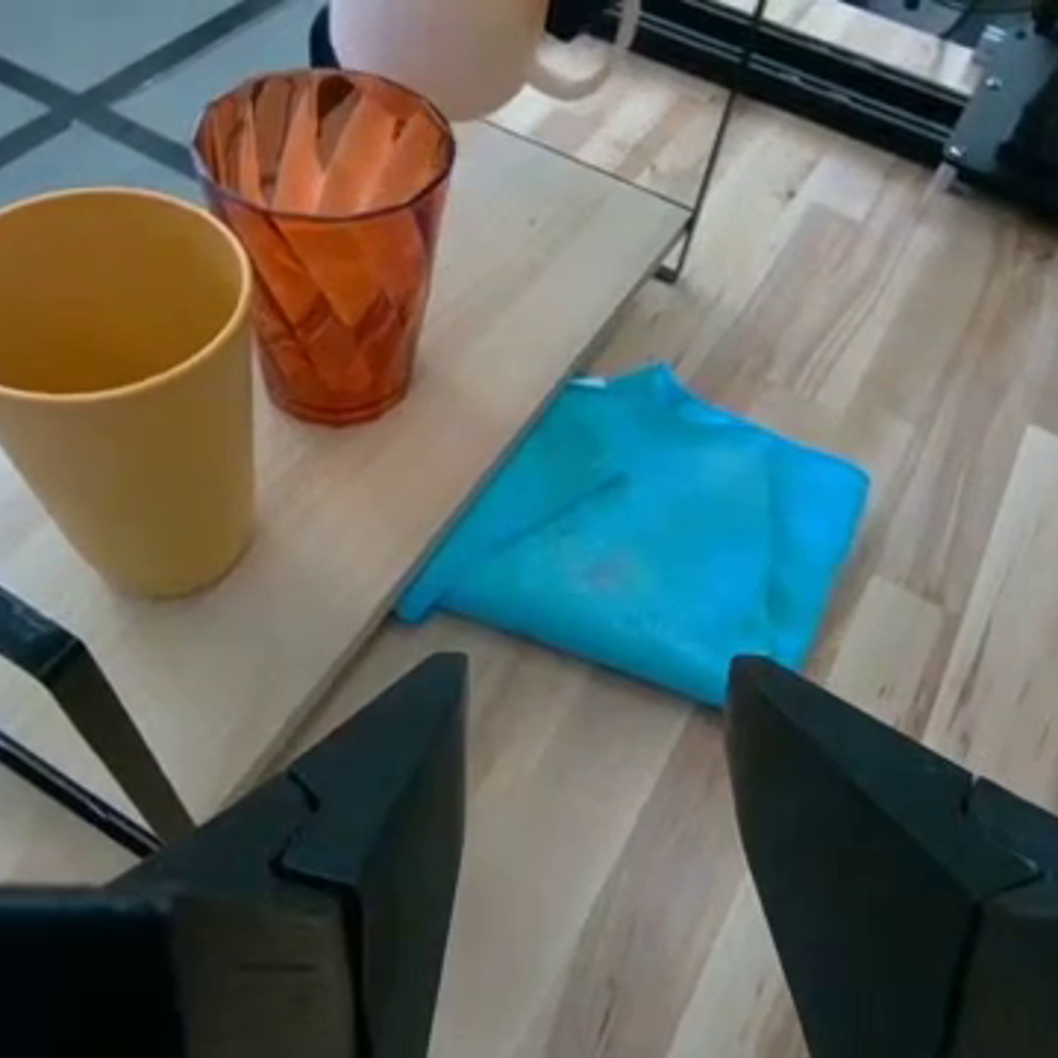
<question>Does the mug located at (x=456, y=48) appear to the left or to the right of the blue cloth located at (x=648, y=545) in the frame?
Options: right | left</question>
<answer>left</answer>
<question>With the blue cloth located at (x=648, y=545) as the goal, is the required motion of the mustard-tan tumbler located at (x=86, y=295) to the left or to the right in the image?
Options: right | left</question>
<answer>right</answer>
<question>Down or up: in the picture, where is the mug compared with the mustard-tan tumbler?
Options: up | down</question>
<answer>up</answer>
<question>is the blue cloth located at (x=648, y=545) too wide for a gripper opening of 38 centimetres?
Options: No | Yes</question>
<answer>No</answer>
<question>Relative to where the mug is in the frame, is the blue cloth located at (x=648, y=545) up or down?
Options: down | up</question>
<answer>down</answer>
